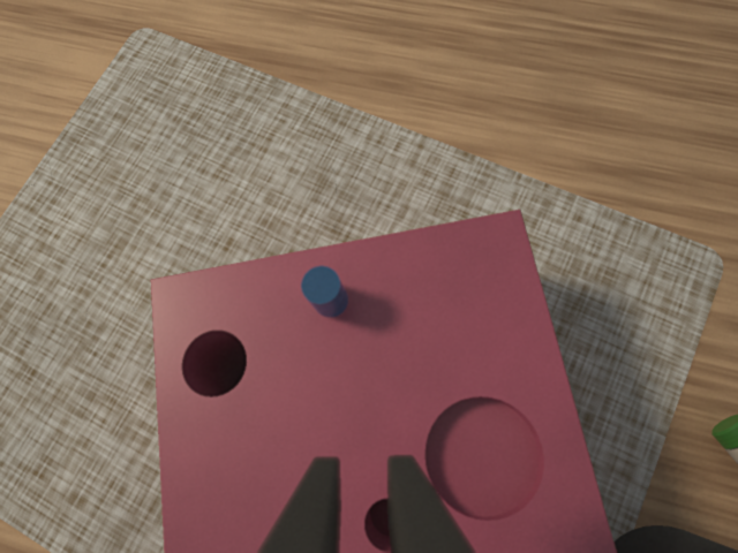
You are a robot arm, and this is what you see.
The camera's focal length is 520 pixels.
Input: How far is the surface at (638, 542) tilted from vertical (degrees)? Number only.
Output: 0
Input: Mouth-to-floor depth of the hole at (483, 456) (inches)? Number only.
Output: 0.3
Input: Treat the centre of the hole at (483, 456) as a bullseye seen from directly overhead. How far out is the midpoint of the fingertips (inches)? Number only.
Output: 1.4
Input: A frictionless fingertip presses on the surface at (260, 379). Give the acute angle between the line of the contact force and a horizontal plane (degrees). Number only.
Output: 90
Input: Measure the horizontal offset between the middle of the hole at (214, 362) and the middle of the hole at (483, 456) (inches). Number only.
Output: 4.1
